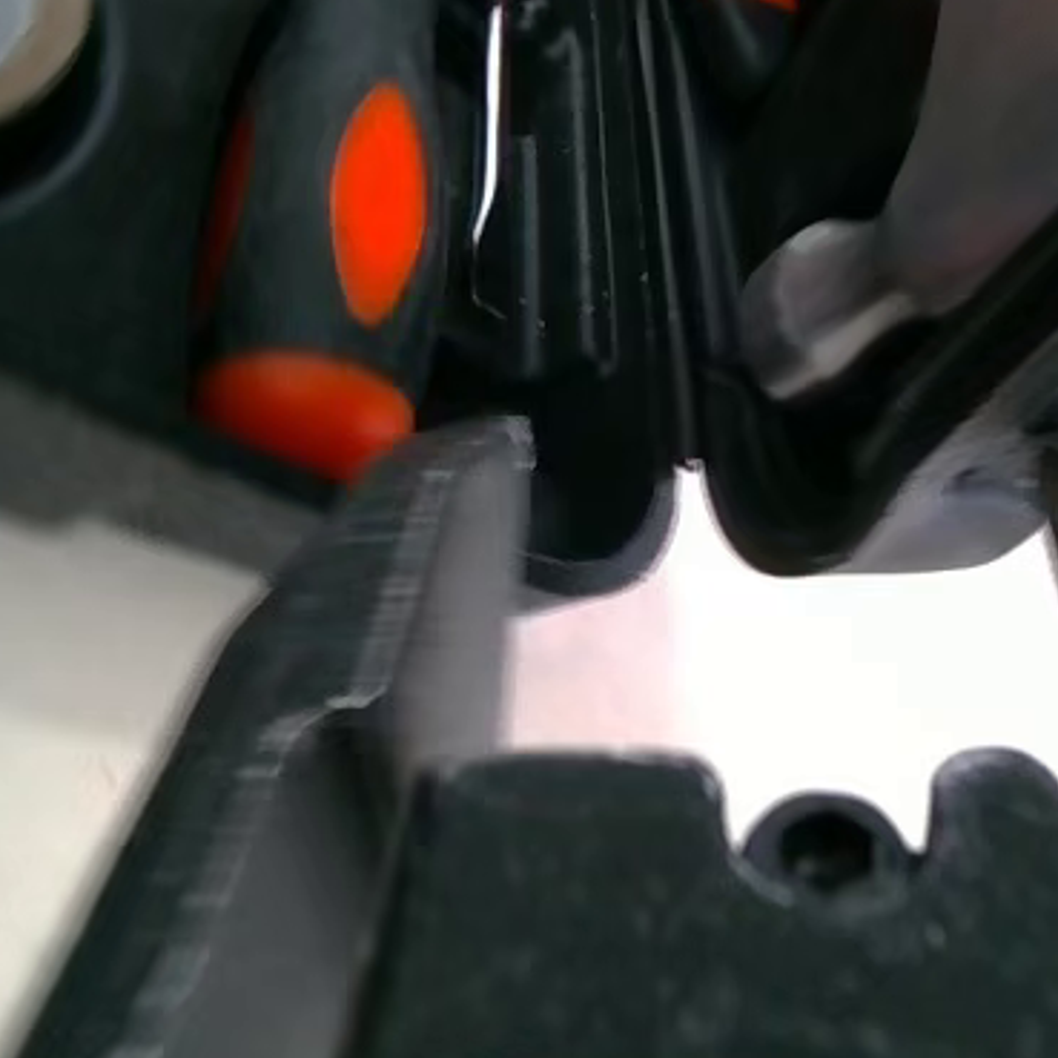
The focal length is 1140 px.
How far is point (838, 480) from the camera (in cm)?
13.0
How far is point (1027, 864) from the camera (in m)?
0.057
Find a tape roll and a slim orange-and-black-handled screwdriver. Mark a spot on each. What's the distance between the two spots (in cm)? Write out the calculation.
Tape roll: pixel (4, 18), depth ≈ 12.4 cm
Slim orange-and-black-handled screwdriver: pixel (322, 268), depth ≈ 13.3 cm
Offset in the image plane ≈ 4.2 cm
Depth offset = 13.3 - 12.4 = 0.9 cm
Total distance = √(offset in the image plane² + depth offset²) = √(4.2² + 0.9²) = 4.3 cm
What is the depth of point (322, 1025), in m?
0.064
